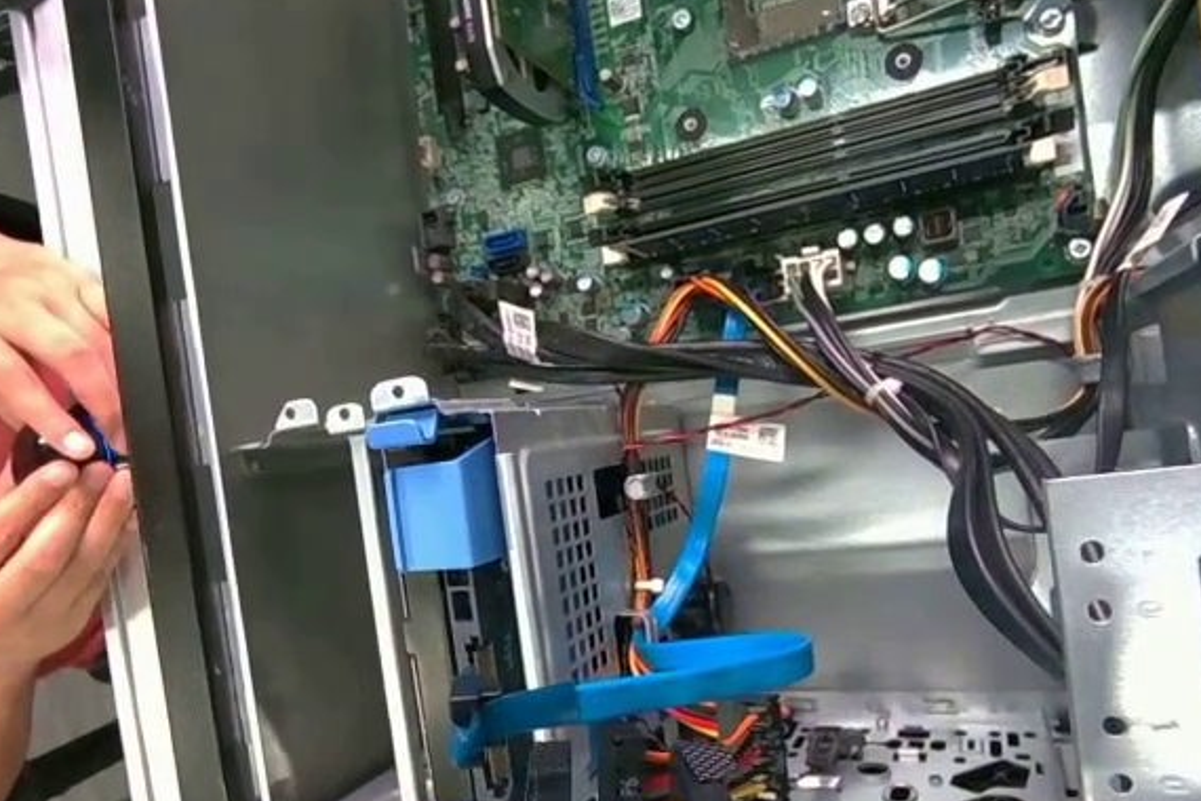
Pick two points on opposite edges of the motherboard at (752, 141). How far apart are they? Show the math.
Physical span ≈ 24.7 cm
Edges: (420, 141), (1079, 141)
Span in the image = 1079 − 420 = 659 px
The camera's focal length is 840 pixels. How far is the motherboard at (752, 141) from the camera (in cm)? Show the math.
Distance = focal length × physical span ÷ span in the image = 840 × 24.7 ÷ 659 = 31.5 cm
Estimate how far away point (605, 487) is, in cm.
26.1
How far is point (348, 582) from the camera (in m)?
0.29
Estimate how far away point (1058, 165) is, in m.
0.26
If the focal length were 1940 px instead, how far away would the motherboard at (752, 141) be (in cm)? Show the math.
Distance = focal length × physical span ÷ span in the image = 1940 × 24.7 ÷ 659 = 72.7 cm
